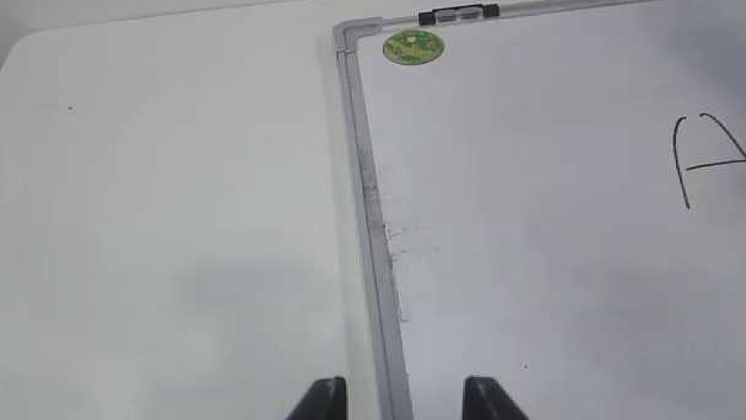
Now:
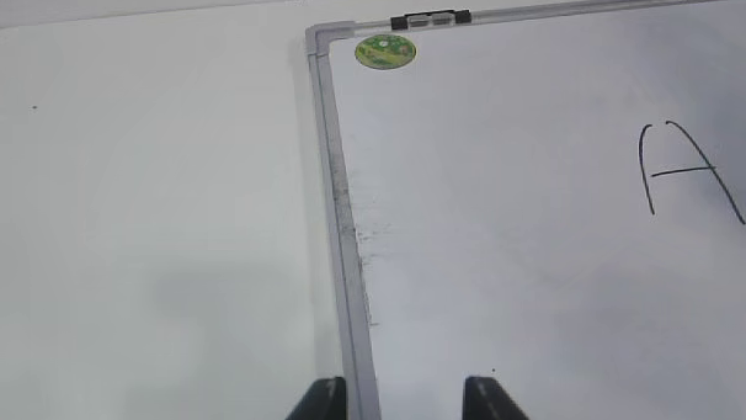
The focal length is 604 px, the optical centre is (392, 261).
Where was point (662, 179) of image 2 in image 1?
[698, 172]
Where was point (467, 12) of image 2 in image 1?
[495, 6]
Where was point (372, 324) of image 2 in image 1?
[402, 320]
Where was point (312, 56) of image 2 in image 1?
[340, 53]
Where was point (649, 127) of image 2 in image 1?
[683, 120]
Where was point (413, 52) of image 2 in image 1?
[441, 47]
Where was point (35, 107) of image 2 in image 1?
[70, 108]
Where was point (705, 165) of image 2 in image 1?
[742, 158]
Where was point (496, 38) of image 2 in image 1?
[525, 32]
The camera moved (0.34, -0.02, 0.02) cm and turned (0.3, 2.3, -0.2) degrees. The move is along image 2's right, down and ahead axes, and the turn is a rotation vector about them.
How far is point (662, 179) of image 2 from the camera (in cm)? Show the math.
Match in image 1: (698, 172)
Lens distortion: small
Without the rotation = (698, 172) rotated by (-0.3, -2.3, 0.2) degrees = (668, 178)
Shift in x = 668 − 662 = 6 px, too small to triangulate
Depth ≈ 46.2 cm
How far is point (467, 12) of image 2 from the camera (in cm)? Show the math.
Match in image 1: (495, 6)
Lens distortion: small
Without the rotation = (495, 6) rotated by (-0.3, -2.3, 0.2) degrees = (471, 12)
Shift in x = 471 − 467 = 4 px, too small to triangulate
Depth ≈ 59.8 cm
